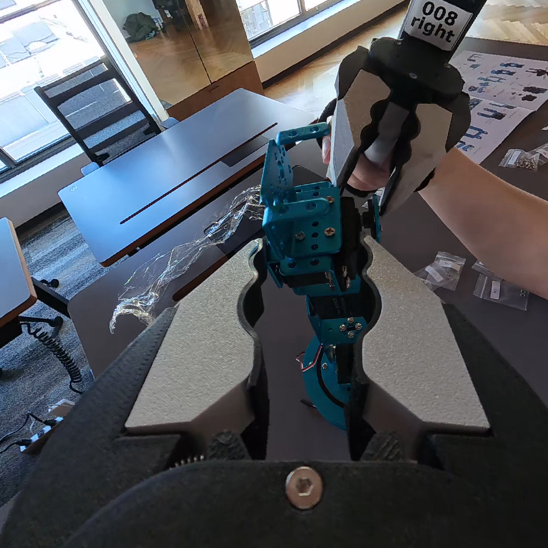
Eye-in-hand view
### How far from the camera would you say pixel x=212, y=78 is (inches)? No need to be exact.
About 110 inches from the camera.

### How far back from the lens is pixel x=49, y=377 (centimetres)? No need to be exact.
195 centimetres.

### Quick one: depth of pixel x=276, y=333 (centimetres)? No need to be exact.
I'd say 46 centimetres.

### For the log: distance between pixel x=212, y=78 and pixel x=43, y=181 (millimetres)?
About 1639 millimetres apart.

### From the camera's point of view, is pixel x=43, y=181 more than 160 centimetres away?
Yes.

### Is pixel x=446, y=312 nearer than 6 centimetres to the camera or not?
No.

